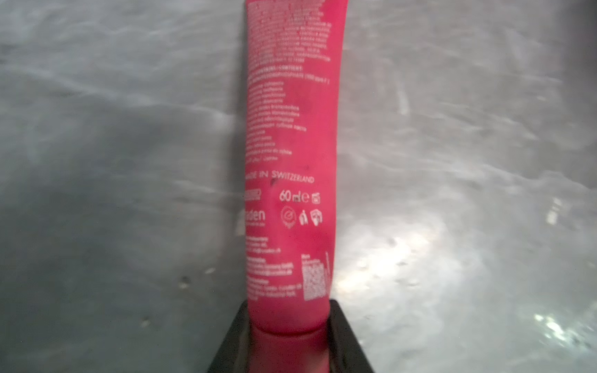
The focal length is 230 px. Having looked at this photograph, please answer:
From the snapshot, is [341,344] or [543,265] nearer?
[341,344]

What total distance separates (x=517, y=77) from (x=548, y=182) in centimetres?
5.1

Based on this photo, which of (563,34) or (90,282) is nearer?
(90,282)

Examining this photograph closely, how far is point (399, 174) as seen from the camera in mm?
109

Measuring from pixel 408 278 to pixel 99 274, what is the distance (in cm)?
13.4

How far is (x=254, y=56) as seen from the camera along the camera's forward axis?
0.091 metres

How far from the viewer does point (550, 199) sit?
0.115m

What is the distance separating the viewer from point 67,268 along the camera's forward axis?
0.316 ft

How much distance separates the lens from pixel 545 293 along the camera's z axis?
0.374ft

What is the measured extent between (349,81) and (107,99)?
108 mm

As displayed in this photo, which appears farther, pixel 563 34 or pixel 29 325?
pixel 563 34

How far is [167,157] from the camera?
100 mm

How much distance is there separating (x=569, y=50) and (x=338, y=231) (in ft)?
0.483

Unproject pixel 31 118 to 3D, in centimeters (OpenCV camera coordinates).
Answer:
(-11.3, -2.7, 9.6)

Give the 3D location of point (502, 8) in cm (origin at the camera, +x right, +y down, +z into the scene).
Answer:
(10.3, -8.4, 11.6)

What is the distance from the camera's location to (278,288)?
8.0 centimetres

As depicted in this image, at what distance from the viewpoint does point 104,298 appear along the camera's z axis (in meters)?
0.097
